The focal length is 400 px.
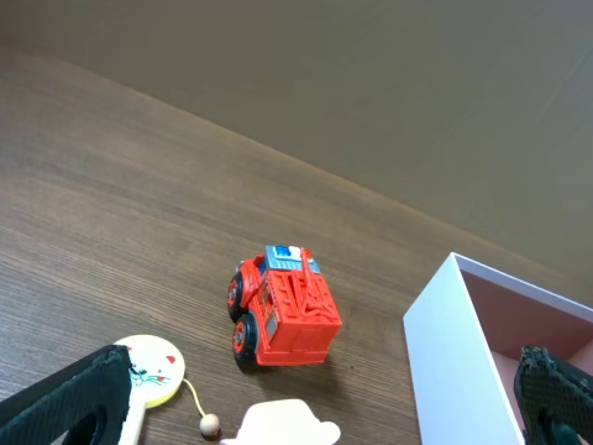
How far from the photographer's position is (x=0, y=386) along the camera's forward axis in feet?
0.749

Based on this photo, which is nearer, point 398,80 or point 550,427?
point 550,427

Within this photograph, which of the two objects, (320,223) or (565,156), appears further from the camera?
(565,156)

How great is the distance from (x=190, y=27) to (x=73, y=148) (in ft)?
0.783

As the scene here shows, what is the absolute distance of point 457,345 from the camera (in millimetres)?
298

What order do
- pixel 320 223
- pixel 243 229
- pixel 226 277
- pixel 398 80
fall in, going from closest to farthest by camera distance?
pixel 226 277
pixel 243 229
pixel 320 223
pixel 398 80

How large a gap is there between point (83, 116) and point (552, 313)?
560mm

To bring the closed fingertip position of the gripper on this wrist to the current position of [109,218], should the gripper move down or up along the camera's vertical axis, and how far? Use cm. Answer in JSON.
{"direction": "up", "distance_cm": 3.8}

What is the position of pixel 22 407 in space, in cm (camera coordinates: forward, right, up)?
(6.8, -4.4, -3.0)

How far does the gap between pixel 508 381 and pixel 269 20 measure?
1.676 feet

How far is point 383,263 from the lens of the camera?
474 millimetres

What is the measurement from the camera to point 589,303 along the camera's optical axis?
1.981ft

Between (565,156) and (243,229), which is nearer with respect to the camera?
(243,229)

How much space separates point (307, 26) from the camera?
52.5 cm

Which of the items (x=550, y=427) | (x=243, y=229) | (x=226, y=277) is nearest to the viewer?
(x=550, y=427)

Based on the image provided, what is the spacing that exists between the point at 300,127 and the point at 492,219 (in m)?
0.342

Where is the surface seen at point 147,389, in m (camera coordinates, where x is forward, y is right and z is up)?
(0.243, -0.088, -0.099)

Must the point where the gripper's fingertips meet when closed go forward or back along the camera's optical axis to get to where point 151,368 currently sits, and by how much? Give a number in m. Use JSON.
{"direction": "forward", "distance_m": 0.160}

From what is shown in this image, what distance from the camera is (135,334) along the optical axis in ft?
0.927

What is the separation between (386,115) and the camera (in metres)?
0.571

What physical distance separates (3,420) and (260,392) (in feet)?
0.766

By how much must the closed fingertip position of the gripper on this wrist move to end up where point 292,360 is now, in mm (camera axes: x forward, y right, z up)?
(180, -9, -60)

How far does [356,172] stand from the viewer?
62.5 cm

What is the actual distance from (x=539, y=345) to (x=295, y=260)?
0.951ft

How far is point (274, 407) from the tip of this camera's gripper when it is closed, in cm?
15.6

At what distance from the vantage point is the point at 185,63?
22.72 inches

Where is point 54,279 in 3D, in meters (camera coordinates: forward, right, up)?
(0.295, -0.170, -0.041)
